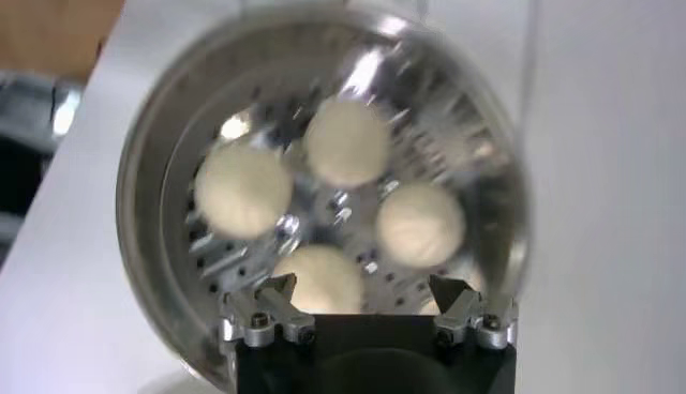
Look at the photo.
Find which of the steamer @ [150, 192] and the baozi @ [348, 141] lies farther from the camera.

I'd go with the baozi.

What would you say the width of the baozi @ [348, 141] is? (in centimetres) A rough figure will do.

Roughly 7 centimetres.

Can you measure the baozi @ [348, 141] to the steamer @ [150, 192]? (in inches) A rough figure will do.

The distance is about 6 inches.

